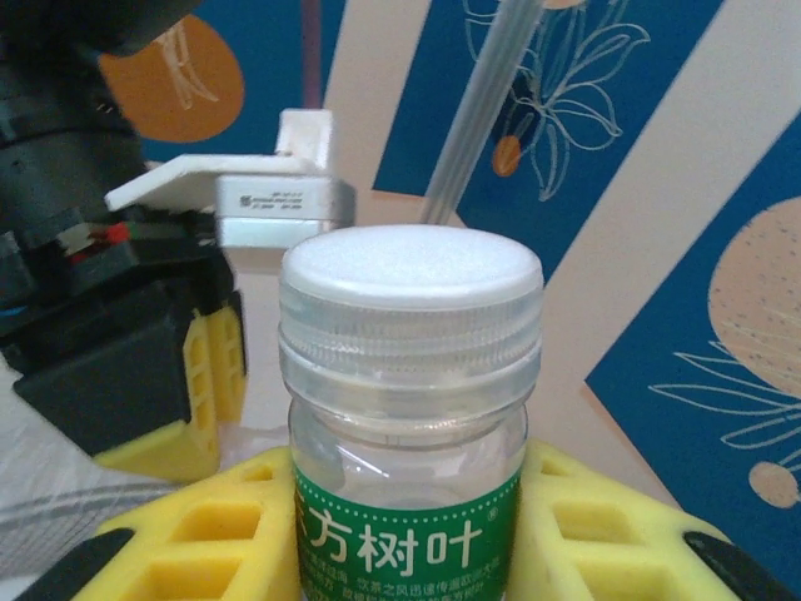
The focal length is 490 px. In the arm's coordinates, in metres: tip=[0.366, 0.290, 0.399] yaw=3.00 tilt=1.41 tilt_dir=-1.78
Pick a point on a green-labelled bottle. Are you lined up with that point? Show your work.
Green-labelled bottle: pixel (411, 376)
Going straight down, the gripper lands at: (405, 476)
Error right in the picture: about -0.012 m
Error up in the picture: about -0.012 m (as if seen from straight overhead; perspective puts the point's pixel above the landing spot)
Picture right, in the arm's axes = (cos(yaw), sin(yaw)) = (cos(3.00), sin(3.00)) = (-0.990, 0.141)
Picture up, in the arm's axes = (-sin(yaw), cos(yaw)) = (-0.141, -0.990)
Move = error right * picture right + error up * picture up = -0.012 * (-0.990, 0.141) + (-0.012) * (-0.141, -0.990) = (0.014, 0.010) m
Target = tip + move = (0.366, 0.290) + (0.014, 0.010) = (0.380, 0.300) m
Distance to move = sqrt(0.014^2 + 0.010^2) = 0.017 m
Lined up (within 0.02 m)? 0.017 < 0.02, so yes
